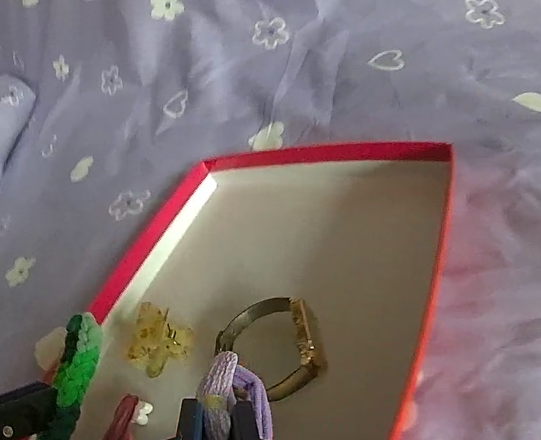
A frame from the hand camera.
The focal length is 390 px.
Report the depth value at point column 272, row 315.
21.3 cm
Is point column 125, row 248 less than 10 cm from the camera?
No
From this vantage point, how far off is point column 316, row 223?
25.8 cm
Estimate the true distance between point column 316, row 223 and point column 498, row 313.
13.1 cm
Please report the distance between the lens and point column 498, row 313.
16.6 cm
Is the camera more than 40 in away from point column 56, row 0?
No
